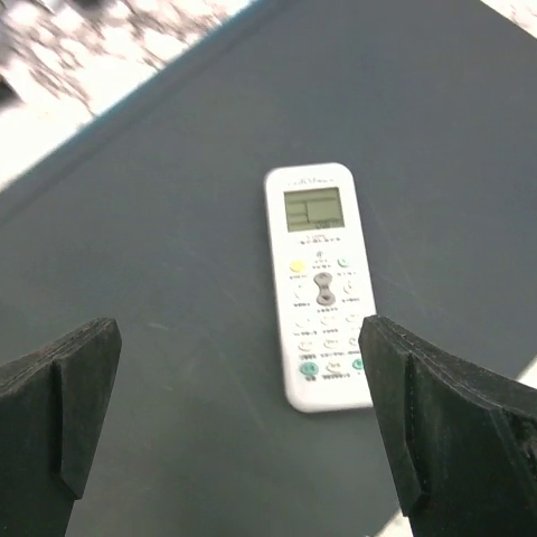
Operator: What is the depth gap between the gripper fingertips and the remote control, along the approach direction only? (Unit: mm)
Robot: 60 mm.
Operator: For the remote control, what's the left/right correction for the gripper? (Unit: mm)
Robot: 40 mm right.
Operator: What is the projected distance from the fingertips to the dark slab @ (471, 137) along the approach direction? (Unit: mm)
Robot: 158 mm.
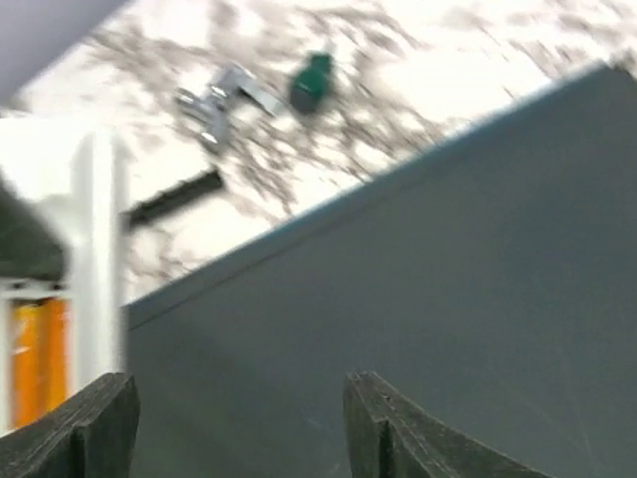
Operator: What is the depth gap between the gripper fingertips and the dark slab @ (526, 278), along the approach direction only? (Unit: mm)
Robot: 154 mm.
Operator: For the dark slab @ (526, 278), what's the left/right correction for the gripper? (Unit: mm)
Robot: 166 mm right.
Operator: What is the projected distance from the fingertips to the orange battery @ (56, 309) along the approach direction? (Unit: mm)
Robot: 41 mm.
